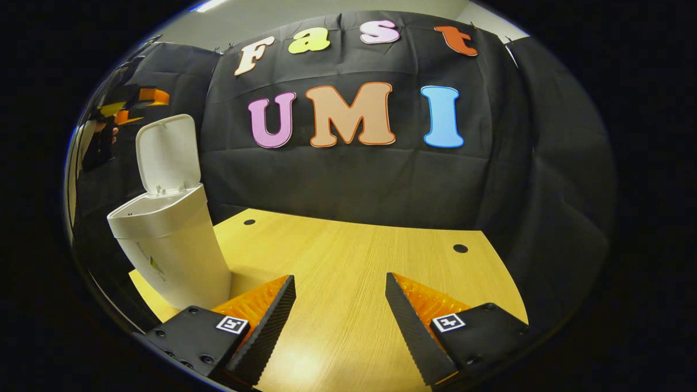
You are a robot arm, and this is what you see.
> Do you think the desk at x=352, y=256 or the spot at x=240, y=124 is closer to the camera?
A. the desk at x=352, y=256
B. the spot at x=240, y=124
A
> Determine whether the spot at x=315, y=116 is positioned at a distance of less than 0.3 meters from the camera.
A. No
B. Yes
A
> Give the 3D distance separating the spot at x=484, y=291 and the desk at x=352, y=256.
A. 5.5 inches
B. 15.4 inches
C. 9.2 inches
B
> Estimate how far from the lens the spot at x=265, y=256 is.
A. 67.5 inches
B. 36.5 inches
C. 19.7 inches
C
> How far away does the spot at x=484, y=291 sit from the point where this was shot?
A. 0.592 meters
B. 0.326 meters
B
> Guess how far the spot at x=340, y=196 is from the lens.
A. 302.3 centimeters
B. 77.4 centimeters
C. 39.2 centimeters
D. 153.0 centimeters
B
